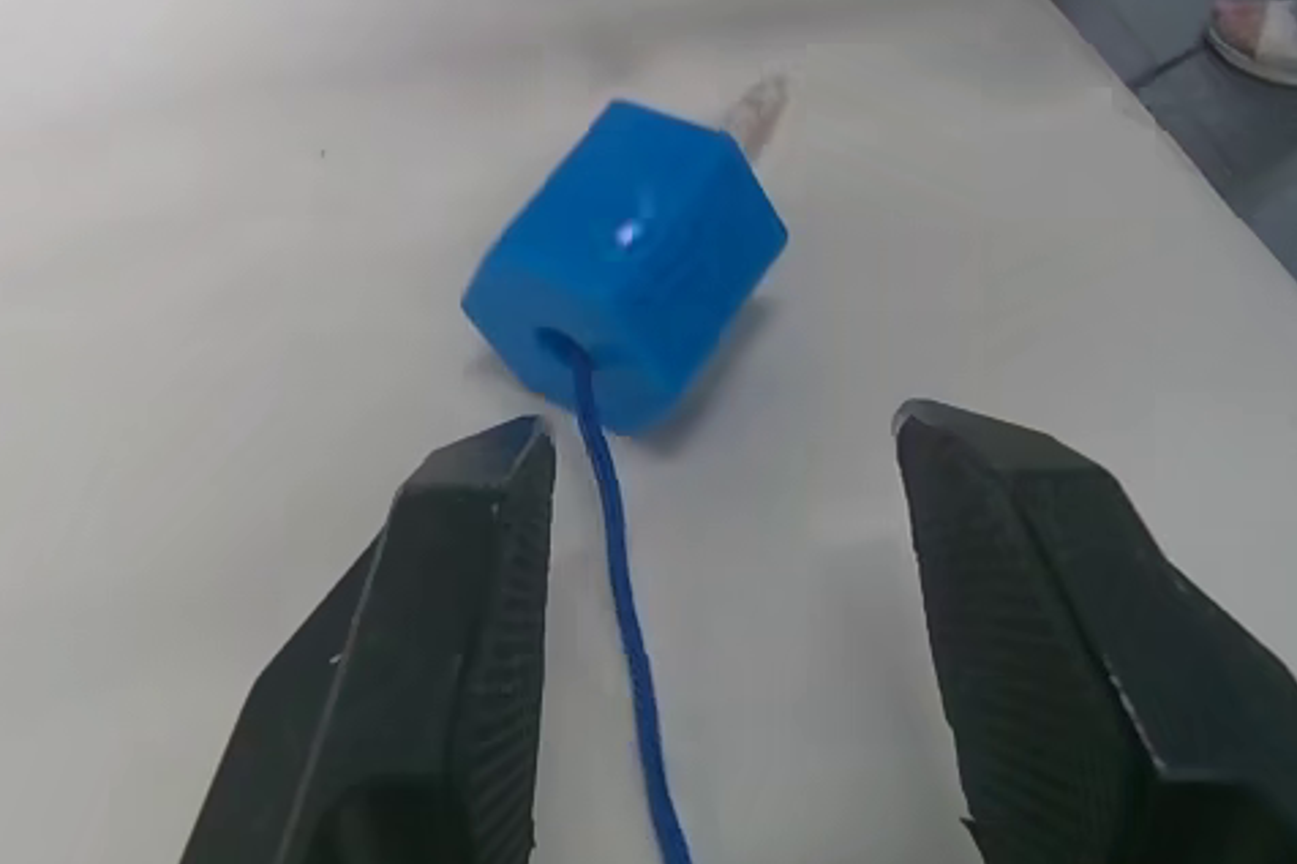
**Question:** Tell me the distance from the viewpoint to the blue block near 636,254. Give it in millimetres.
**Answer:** 119 mm

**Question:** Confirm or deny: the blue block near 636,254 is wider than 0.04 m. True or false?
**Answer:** false

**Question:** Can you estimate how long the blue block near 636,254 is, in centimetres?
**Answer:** 3.8 cm

